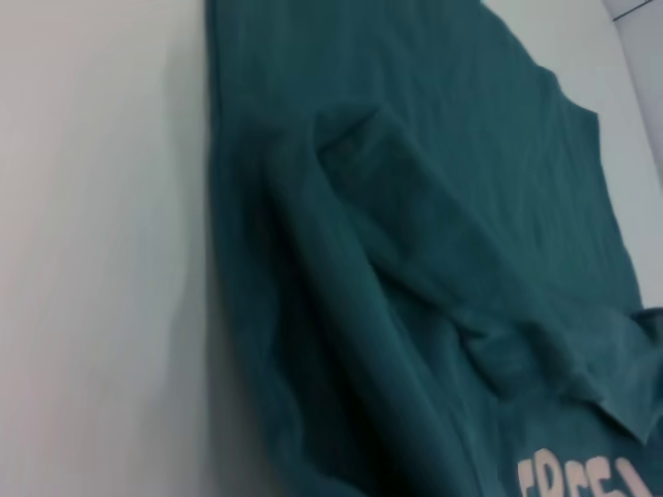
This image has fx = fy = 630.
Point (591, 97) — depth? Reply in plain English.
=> Depth: 75.4 centimeters.
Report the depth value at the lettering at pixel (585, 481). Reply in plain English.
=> It's roughly 37.7 centimeters from the lens.
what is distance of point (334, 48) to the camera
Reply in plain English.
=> 32.1 centimeters or so.
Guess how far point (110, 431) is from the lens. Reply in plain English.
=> Looks like 16.9 centimeters.
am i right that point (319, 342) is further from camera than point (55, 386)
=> yep
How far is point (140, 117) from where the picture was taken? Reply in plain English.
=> I'd estimate 21.1 centimeters.
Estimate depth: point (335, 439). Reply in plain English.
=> It's roughly 22.4 centimeters from the lens.
